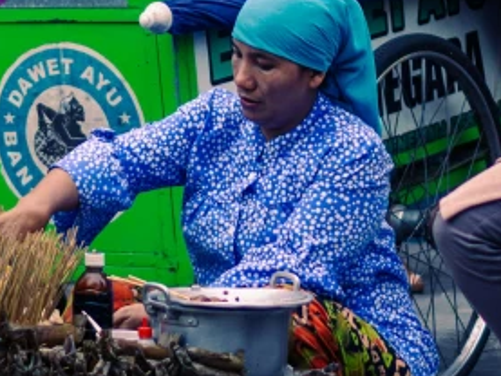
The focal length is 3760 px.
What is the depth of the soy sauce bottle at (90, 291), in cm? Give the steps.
Edge pixels: (98, 252), (98, 328)
True size ≈ 17.2 cm
Apparent size = 328 - 252 = 76 px
Distance from the camera = focal length * true size / apparent size = 3760 * 17.2 / 76 = 850.9 cm
